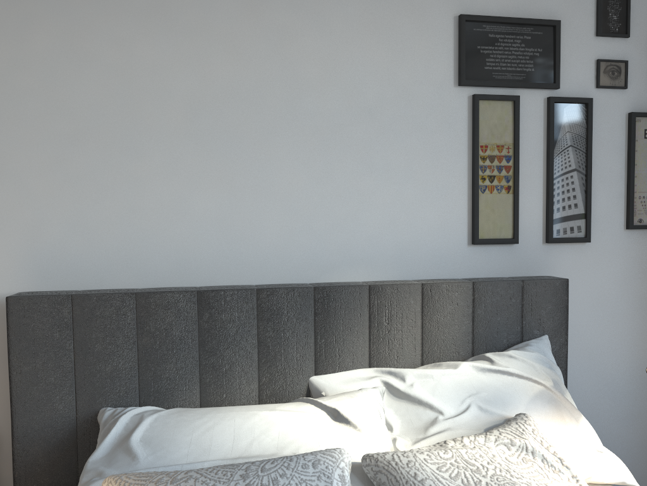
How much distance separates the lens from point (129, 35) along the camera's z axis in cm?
168

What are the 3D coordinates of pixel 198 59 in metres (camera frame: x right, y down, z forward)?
(-0.38, -0.59, 1.72)

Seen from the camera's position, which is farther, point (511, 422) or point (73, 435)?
point (73, 435)

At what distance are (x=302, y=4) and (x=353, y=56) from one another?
8.9 inches

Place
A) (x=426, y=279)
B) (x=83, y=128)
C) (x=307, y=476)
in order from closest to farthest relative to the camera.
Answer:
(x=307, y=476)
(x=83, y=128)
(x=426, y=279)

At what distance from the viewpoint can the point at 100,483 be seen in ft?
4.07

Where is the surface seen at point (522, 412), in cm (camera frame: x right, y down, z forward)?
(53, 43, 150)

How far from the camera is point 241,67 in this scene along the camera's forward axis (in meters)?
1.74

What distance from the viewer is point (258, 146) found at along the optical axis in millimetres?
1766

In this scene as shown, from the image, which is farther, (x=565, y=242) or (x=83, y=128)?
(x=565, y=242)

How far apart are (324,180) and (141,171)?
568 mm

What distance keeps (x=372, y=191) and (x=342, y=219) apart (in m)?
0.14

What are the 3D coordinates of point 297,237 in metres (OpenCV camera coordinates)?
(-0.08, -0.05, 1.80)

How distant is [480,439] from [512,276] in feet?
2.58

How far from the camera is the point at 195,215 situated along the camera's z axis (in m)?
1.74

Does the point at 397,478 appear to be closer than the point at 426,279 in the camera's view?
Yes

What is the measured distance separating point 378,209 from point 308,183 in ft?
0.82

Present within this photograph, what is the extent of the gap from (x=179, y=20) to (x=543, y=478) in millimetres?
1585

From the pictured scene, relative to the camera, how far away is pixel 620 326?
2036 mm

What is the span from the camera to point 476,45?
1.87m

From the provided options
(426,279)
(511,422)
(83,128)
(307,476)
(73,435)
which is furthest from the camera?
(426,279)

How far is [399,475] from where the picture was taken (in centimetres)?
117

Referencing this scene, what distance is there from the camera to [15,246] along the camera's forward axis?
165 centimetres
